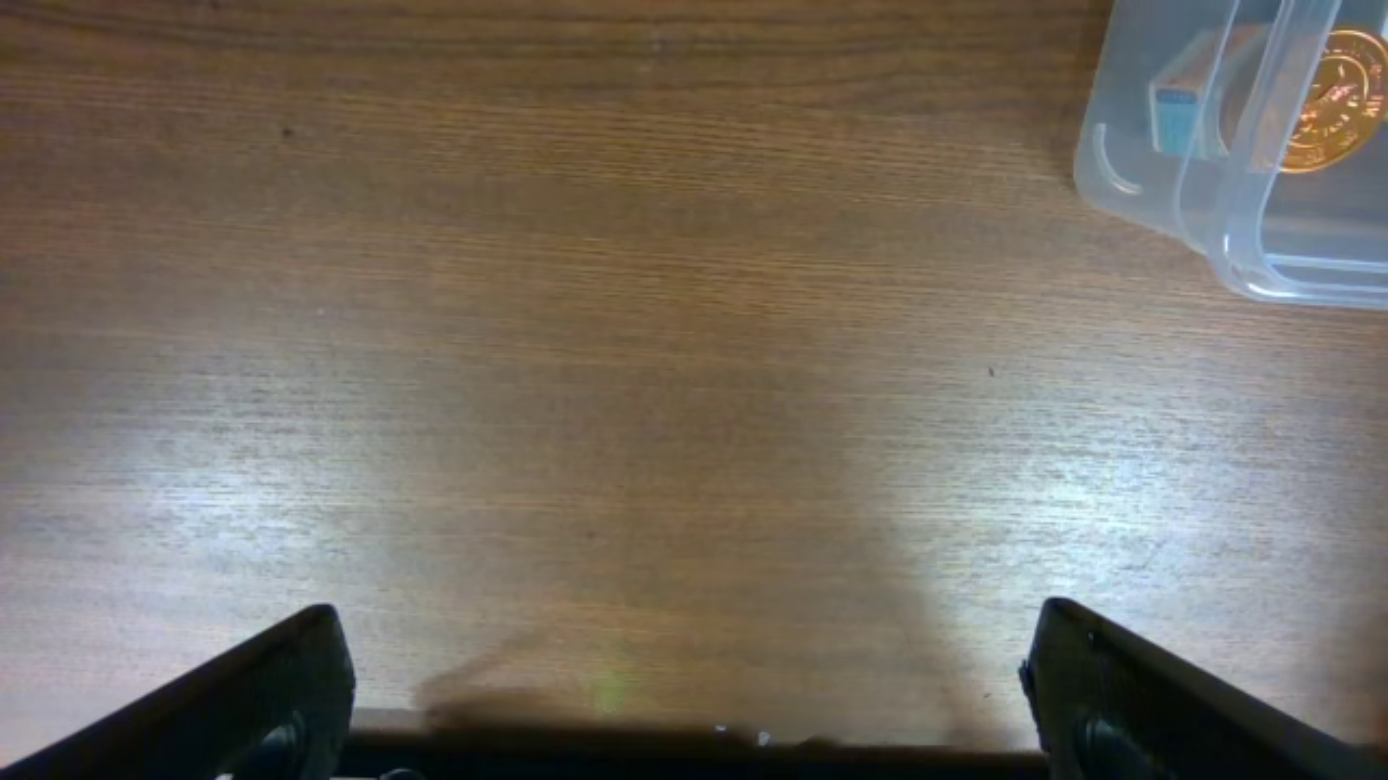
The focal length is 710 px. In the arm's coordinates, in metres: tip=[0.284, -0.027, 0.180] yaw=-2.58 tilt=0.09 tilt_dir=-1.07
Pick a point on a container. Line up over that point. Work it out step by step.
Container: pixel (1211, 61)
Spot straight below the gripper: (692, 302)
Error right in the picture ~ 0.136 m
Error up in the picture ~ 0.082 m
Picture right, in the arm's axes = (cos(yaw), sin(yaw)) = (cos(-2.58), sin(-2.58)) = (-0.846, -0.533)
Picture up, in the arm's axes = (-sin(yaw), cos(yaw)) = (0.533, -0.846)
Move = error right * picture right + error up * picture up = 0.136 * (-0.846, -0.533) + 0.082 * (0.533, -0.846) = (-0.071, -0.142) m
Goal = tip + move = (0.284, -0.027) + (-0.071, -0.142) = (0.213, -0.169) m
Distance to move = sqrt((-0.071)**2 + (-0.142)**2) = 0.159 m
Lined up to begin with (within 0.02 m)? 0.159 >= 0.02, so no
